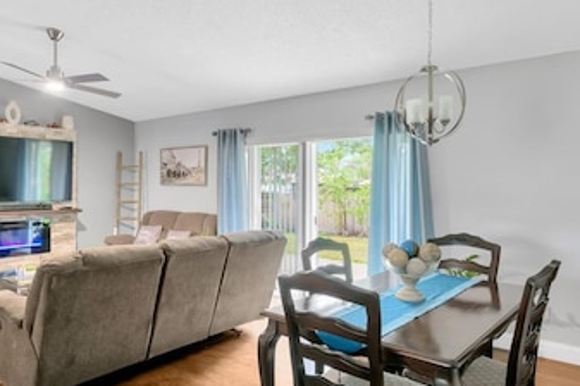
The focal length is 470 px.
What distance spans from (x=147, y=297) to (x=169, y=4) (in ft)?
7.20

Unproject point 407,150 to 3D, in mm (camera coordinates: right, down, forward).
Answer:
(1071, -398, 4527)

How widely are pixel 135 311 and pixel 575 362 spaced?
11.2 ft

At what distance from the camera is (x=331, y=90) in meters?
5.18

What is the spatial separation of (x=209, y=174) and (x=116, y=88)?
66.4 inches

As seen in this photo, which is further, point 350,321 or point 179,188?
point 179,188

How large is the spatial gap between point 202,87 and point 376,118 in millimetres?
2052

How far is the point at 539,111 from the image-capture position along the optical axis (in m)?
4.00

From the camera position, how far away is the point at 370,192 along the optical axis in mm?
4823

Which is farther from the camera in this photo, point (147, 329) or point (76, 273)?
point (147, 329)

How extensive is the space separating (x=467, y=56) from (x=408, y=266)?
221 cm

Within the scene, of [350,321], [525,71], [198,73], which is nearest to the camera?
[350,321]

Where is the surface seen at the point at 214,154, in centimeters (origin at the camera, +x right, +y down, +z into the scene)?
(-108, -54, 646)

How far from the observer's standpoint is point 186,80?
5.21m

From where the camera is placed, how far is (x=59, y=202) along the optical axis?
259 inches

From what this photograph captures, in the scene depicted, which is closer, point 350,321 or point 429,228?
point 350,321

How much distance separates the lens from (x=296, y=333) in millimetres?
2131

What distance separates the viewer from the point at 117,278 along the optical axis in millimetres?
2901

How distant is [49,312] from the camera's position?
2616 mm

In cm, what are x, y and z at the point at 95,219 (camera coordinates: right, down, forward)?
(-310, 42, 717)

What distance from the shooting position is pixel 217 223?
6.20 m

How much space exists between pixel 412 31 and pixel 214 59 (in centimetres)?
187

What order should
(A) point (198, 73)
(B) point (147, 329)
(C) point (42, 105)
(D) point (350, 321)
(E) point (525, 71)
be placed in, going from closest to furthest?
1. (D) point (350, 321)
2. (B) point (147, 329)
3. (E) point (525, 71)
4. (A) point (198, 73)
5. (C) point (42, 105)
